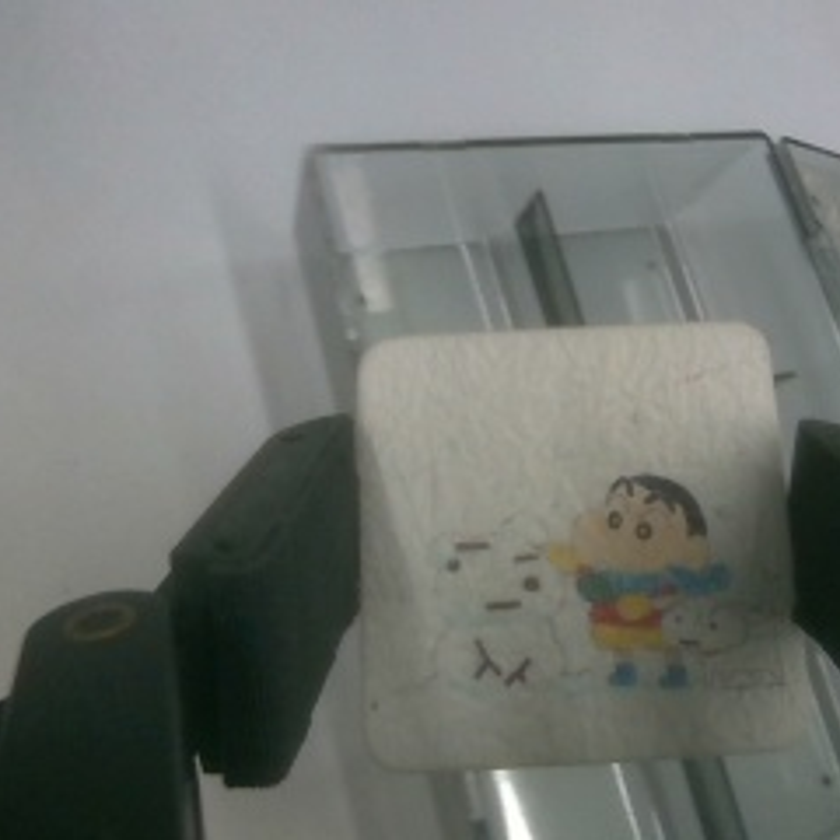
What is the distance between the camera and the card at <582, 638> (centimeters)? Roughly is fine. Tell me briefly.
The card at <582, 638> appears at a camera distance of 9 cm.
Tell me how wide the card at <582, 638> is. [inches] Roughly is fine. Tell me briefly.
The card at <582, 638> is approximately 2 in in width.
